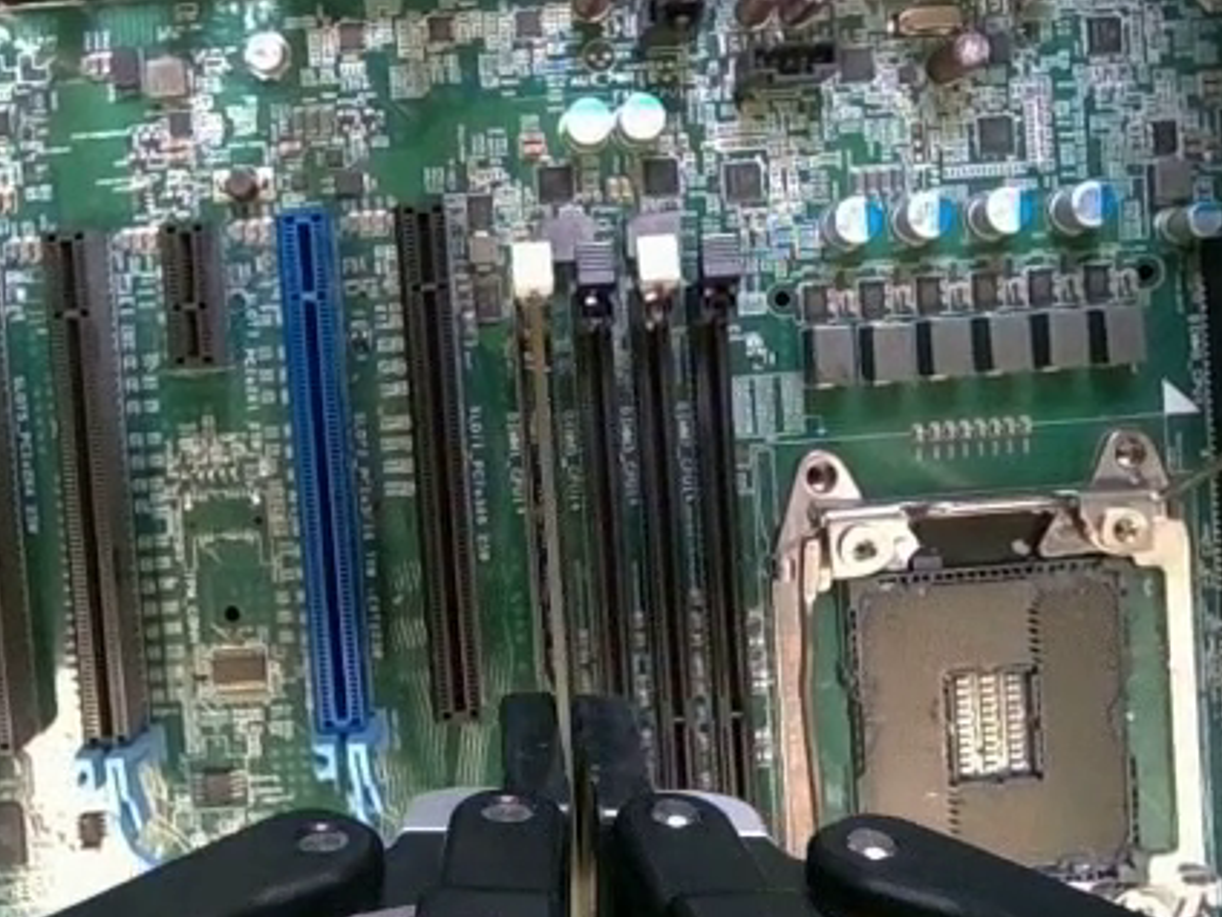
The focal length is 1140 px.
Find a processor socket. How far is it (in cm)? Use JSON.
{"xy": [992, 684], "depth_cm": 20.6}
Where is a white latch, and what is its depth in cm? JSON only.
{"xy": [531, 263], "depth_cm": 18.8}
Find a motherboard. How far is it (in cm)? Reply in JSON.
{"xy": [223, 569], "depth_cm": 20.7}
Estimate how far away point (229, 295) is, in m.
0.21
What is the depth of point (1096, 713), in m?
0.20
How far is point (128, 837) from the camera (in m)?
0.19
